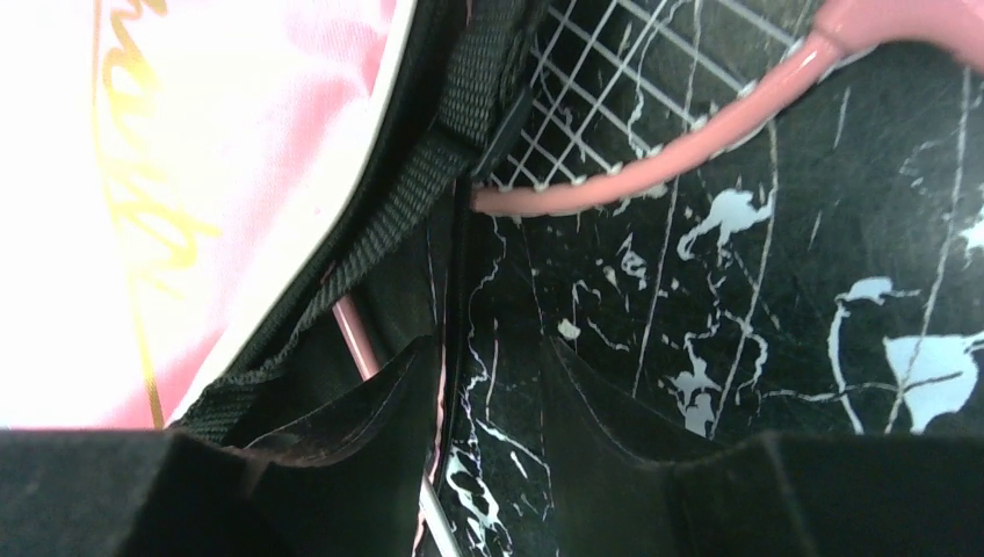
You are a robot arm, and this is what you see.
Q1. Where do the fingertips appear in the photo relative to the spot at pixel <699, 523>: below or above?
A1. In the photo, the fingertips are above the spot at pixel <699, 523>.

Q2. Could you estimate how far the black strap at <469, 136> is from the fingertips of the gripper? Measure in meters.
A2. Looks like 0.072m.

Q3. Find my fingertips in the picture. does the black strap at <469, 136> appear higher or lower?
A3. The black strap at <469, 136> is higher in the picture.

